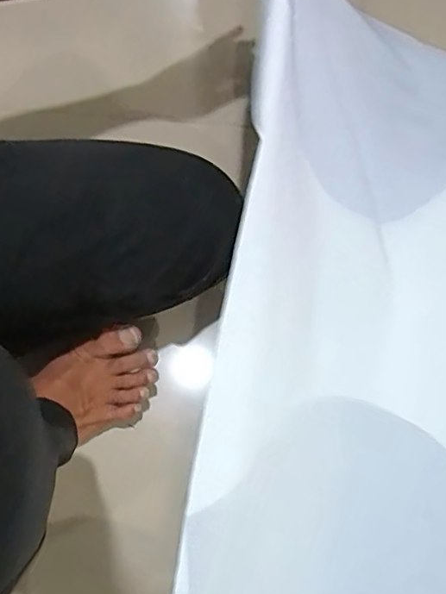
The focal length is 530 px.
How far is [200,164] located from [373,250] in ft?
0.774

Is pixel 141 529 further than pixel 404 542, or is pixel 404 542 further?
pixel 404 542

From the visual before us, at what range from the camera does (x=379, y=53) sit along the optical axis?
0.655 meters

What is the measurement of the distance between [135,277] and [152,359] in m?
0.106

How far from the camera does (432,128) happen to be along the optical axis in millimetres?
701

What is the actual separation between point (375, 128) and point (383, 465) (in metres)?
0.390

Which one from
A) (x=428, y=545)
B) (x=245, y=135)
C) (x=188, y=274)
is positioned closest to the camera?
(x=188, y=274)

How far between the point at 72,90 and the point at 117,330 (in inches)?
14.52

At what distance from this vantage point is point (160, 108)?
2.339 ft

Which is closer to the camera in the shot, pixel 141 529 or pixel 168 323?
pixel 141 529

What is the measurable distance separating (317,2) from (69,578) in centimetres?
63.3

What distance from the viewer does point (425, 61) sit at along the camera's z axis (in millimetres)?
712

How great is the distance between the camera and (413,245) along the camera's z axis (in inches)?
26.92

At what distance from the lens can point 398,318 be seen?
67.0 cm

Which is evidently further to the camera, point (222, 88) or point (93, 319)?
point (222, 88)

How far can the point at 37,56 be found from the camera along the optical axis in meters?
0.701

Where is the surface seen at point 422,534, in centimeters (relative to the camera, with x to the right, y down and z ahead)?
(22.3, 27.5, 59.8)

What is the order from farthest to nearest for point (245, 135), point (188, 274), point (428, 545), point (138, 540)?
point (245, 135)
point (428, 545)
point (138, 540)
point (188, 274)

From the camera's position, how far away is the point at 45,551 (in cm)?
52.4

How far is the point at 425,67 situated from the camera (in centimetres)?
71.0

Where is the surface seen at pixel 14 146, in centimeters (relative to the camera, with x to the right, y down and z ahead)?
(-19.1, -13.3, 47.5)

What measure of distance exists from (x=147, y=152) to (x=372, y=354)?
345 millimetres

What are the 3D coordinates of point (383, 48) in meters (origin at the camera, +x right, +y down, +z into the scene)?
(0.178, -0.278, 0.660)
